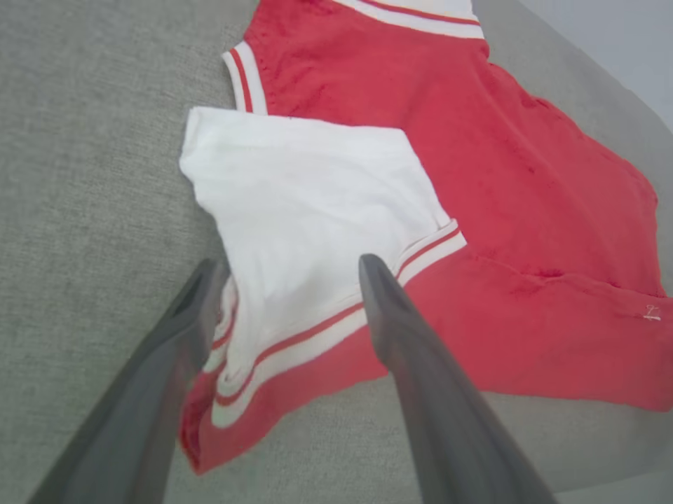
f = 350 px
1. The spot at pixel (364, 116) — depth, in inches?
About 7.7 in from the camera.
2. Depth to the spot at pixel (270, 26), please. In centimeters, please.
I'd say 18.2 cm.
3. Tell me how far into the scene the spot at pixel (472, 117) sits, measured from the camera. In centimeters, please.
Roughly 24.9 cm from the viewpoint.
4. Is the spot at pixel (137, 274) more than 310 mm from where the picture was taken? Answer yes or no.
No.
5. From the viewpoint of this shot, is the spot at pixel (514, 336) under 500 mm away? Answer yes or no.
Yes.
